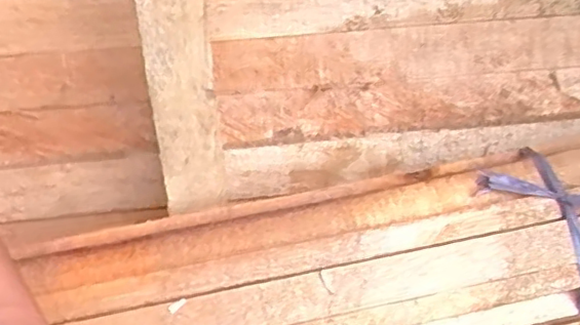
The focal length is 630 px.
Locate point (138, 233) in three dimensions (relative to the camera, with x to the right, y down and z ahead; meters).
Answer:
(-0.110, 0.051, 0.462)

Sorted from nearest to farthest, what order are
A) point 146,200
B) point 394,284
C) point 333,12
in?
point 394,284
point 333,12
point 146,200

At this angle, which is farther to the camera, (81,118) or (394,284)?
(81,118)

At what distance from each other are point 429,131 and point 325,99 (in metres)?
0.106

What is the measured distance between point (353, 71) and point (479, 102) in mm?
128

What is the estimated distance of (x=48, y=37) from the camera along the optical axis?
1.849 ft

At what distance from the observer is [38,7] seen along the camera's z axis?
55.3cm

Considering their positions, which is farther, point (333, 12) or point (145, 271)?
point (333, 12)

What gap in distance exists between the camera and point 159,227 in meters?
0.465

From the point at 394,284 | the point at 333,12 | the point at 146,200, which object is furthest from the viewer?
the point at 146,200

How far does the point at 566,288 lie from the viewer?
1.445 ft

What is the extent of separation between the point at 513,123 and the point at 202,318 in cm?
36.6

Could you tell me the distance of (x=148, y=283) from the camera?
0.433m

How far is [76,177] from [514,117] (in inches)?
16.92

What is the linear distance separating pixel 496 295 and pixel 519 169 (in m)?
0.097

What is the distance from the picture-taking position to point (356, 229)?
450 mm

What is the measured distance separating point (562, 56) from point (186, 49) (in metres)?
0.360

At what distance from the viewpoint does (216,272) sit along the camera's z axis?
43.7cm

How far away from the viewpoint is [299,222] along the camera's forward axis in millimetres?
456

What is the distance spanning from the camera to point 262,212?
462 millimetres

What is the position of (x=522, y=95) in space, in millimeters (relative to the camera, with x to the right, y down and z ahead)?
(225, -65, 605)

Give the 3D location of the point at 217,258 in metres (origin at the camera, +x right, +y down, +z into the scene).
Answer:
(-0.051, 0.067, 0.443)

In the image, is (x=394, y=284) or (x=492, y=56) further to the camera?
(x=492, y=56)
